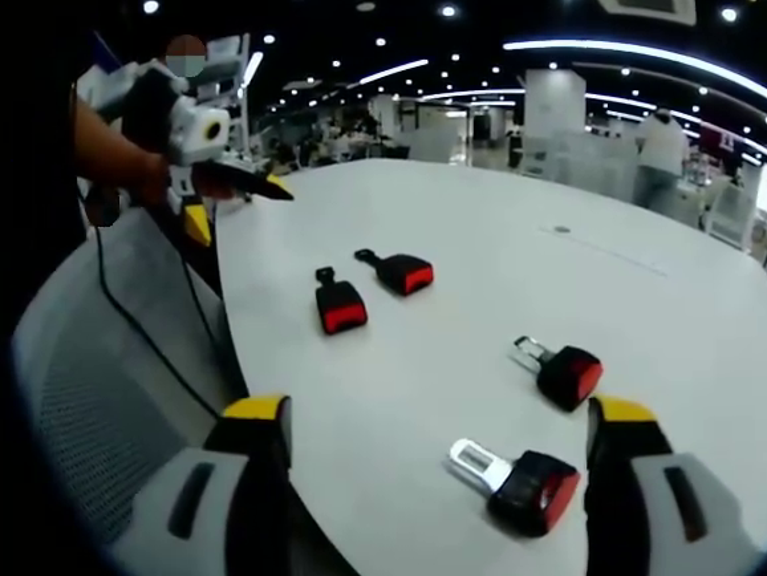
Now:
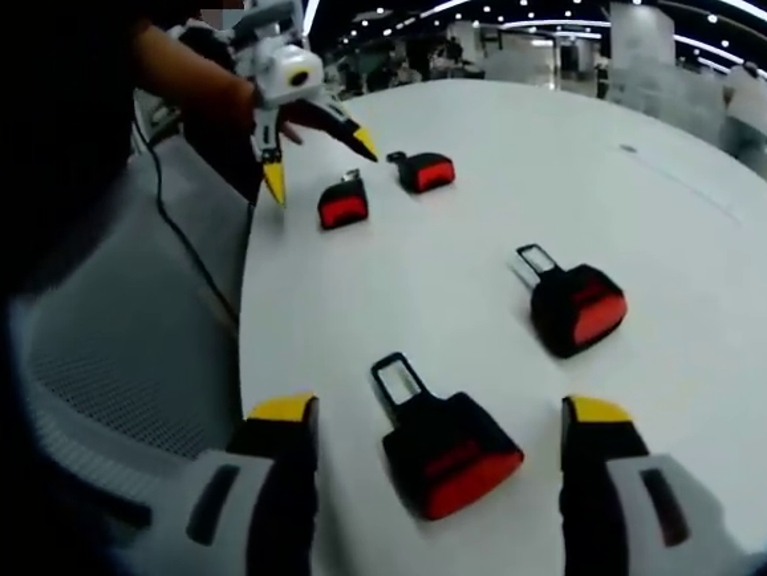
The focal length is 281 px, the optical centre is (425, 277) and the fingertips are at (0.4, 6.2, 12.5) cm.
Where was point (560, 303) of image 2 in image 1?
[562, 375]
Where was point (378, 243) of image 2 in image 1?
[387, 347]
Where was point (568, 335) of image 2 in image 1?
[574, 395]
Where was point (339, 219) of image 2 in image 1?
[340, 325]
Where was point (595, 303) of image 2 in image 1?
[586, 370]
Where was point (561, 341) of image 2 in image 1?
[570, 400]
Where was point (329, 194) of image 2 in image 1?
[325, 299]
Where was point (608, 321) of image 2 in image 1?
[593, 382]
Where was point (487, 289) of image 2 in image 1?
[499, 376]
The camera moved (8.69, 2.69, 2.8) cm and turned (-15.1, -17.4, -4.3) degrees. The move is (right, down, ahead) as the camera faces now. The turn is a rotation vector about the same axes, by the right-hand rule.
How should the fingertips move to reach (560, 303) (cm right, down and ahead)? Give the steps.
Match in image 1: (562, 375)
Lens distortion: too large to triangulate
Depth by eye ≈ 13.9 cm
Right of the camera ≈ 7.3 cm
Down from the camera ≈ 1.4 cm
Offset = (right, down, depth) − fingertips = (7.3, 1.4, 13.9) − (0.4, 6.2, 12.5) = (6.9, -4.8, 1.4) cm
Between the fingers? no
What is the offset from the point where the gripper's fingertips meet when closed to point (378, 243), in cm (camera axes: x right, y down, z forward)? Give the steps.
Match in image 1: (387, 347)
Lens distortion: small
Without the rotation = (387, 347) rotated by (15.1, 17.4, 4.3) degrees = (471, 271)
Disparity in x = 471 − 378 = 93 px
Pixels from centre = 471 − 425 = 46 px
Depth = (focal length × move right − pixels from centre × move ahead) / disparity = (281 × 8.69 − 46 × 2.8) / 93 = (2441.89 − 128.8) / 93 = 2313.09 / 93 = 24.9 cm
Right of the camera = (x − centre x) × depth / focal length = (378 − 425) × 24.9 / 281 = -4.2 cm
Down from the camera = (y − centre y) × depth / focal length = (243 − 277) × 24.9 / 281 = -3.0 cm
Offset = (right, down, depth) − fingertips = (-4.2, -3.0, 24.9) − (0.4, 6.2, 12.5) = (-4.6, -9.2, 12.4) cm
Between the fingers? no
